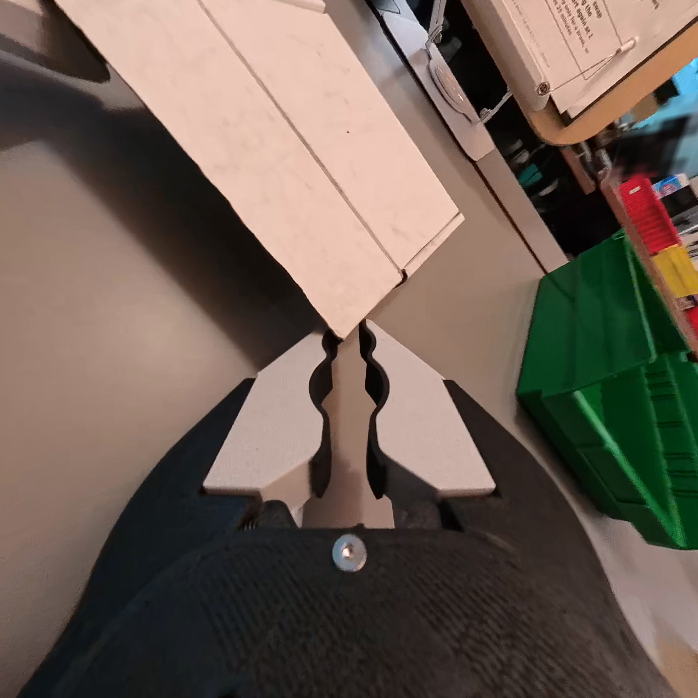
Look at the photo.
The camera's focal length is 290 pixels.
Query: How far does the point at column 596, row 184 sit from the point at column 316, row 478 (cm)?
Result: 189 cm
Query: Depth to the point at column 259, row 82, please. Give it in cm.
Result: 12 cm
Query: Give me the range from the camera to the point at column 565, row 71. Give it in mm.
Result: 314 mm
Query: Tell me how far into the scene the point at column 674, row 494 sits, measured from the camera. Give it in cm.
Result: 30 cm
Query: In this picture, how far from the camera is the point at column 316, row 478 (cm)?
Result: 7 cm
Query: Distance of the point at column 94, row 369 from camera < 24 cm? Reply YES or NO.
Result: YES
